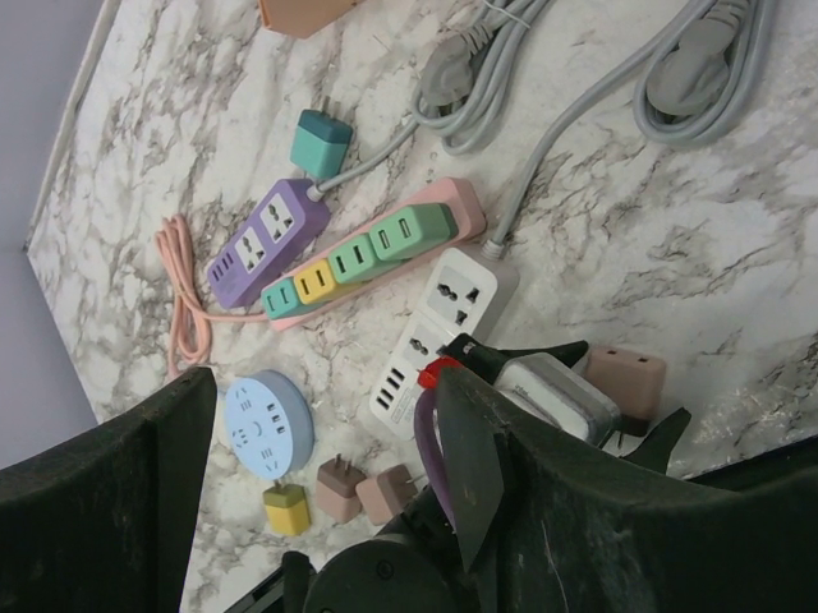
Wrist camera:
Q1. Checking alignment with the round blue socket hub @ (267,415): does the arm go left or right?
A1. Left.

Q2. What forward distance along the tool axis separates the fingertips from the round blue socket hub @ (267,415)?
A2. 190mm.

